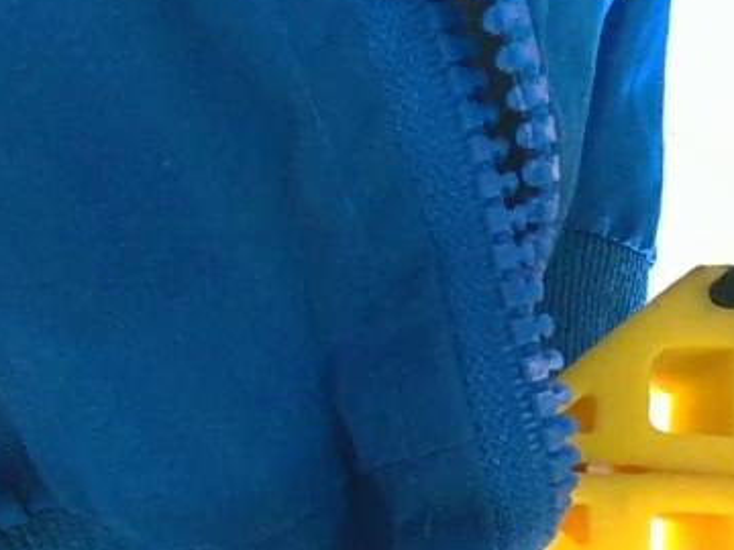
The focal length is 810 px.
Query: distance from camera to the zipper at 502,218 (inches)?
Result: Roughly 2.9 inches from the viewpoint.
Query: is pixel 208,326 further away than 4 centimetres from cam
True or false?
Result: true
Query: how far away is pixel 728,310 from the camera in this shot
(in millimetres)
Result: 92 millimetres, roughly.
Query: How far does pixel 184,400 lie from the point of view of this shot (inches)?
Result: Pixel 184,400 sits about 3.6 inches away.
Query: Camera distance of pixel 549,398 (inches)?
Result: About 3.1 inches.
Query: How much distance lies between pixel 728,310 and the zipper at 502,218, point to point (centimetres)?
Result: The distance is about 3.7 centimetres.
